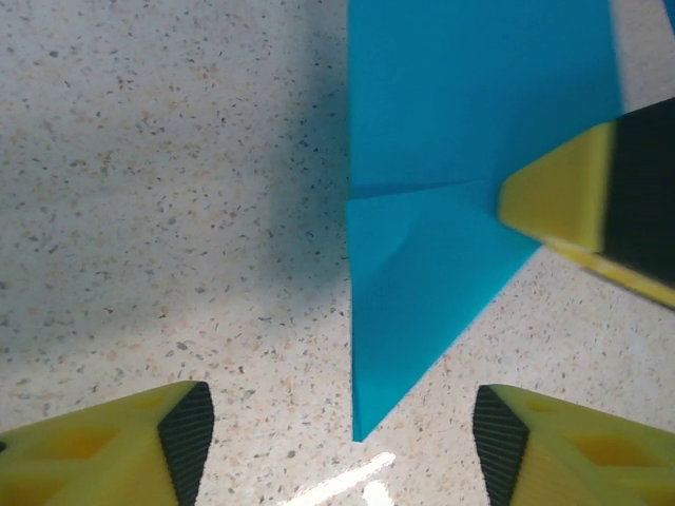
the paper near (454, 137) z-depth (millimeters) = 158
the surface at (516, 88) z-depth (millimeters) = 162
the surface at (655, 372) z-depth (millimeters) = 338
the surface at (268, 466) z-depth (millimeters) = 192
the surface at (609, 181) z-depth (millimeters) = 105
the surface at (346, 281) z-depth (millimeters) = 227
